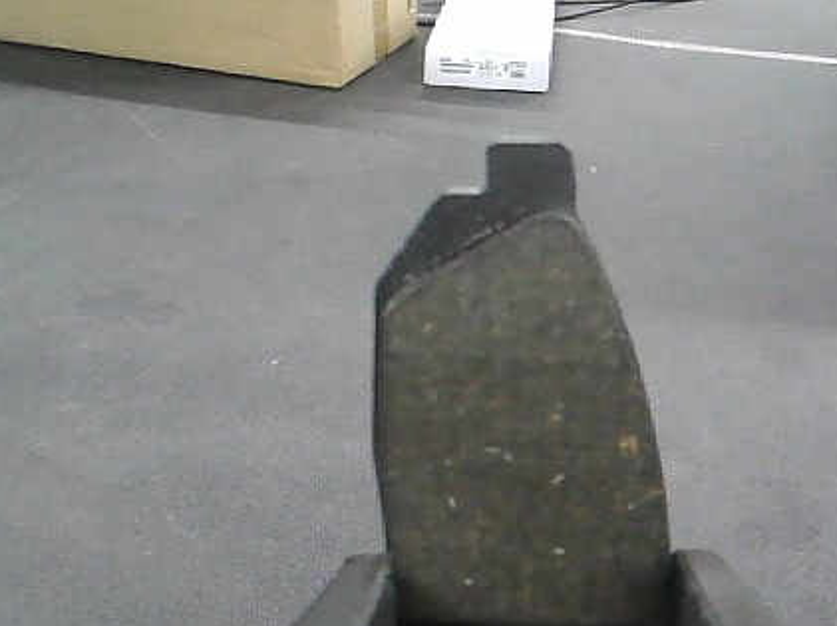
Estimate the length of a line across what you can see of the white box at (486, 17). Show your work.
Actual span ≈ 13.7 cm
Endpoints: (440, 14), (553, 23)
Span in pixels = sqrt((553 - 440)^2 + (23 - 14)^2) = 113 px
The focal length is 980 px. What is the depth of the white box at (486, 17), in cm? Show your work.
Depth = focal length * actual span / span in pixels = 980 * 13.7 / 113 = 118.8 cm
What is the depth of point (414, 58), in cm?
119.5
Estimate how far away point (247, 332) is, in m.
0.651
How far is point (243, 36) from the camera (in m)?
1.077
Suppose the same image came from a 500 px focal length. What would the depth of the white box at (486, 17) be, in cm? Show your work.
Depth = focal length * actual span / span in pixels = 500 * 13.7 / 113 = 60.6 cm
